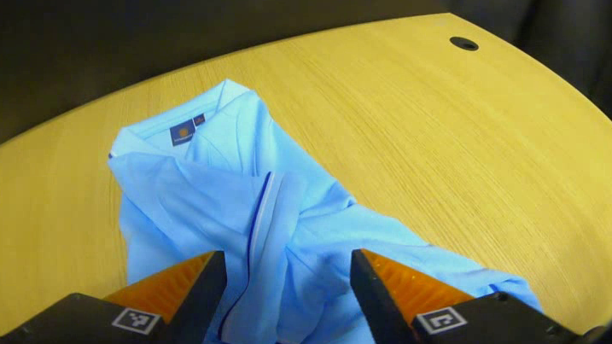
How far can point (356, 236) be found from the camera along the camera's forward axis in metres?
0.197

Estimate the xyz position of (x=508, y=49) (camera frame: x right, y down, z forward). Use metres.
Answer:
(0.400, -0.247, 0.369)

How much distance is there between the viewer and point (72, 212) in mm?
210

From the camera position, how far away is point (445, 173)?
231 mm

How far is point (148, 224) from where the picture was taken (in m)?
0.203

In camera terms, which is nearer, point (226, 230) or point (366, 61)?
point (226, 230)

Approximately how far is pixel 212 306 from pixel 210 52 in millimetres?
354

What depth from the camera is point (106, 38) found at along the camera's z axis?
229mm

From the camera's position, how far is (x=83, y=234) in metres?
0.196

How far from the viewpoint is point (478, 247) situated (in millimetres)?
190

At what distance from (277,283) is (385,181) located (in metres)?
0.131

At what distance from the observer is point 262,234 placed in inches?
7.72

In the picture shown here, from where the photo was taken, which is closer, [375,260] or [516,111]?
[375,260]

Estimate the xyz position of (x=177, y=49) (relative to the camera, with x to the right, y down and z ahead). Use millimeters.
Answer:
(-171, -182, 300)

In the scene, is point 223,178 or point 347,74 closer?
point 223,178

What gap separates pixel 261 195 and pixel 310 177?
1.82 inches

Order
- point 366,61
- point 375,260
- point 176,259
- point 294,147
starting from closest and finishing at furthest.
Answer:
point 375,260 < point 176,259 < point 294,147 < point 366,61

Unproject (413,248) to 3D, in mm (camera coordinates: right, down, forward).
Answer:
(80, 67, 187)

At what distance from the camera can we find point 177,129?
27.3 cm

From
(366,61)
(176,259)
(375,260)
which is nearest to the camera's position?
(375,260)

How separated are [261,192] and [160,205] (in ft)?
0.294

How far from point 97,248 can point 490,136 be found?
0.418m

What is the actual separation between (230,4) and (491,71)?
0.395 meters
